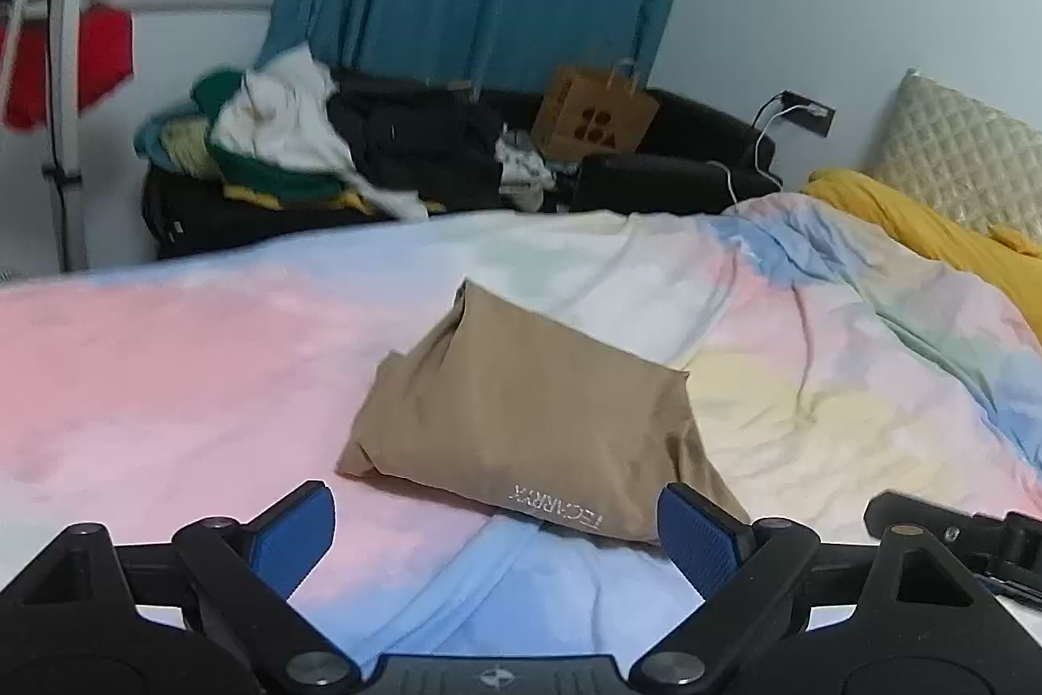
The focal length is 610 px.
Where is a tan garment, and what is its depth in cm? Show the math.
Pixel: (533, 410)
Edges: (376, 370), (705, 452)
Span in pixels = sqrt((705 - 376)**2 + (452 - 370)**2) = 339 px
Real span ~ 24.6 cm
Distance = focal length * real span / span in pixels = 610 * 24.6 / 339 = 44.3 cm
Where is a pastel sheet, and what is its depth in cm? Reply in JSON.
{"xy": [84, 381], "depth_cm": 37.8}
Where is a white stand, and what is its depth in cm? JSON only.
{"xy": [60, 49], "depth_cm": 70.0}
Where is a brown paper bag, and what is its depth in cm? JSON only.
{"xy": [592, 117], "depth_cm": 167.3}
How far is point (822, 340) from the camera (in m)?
0.72
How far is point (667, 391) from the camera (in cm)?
47.7
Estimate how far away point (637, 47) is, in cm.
189.5
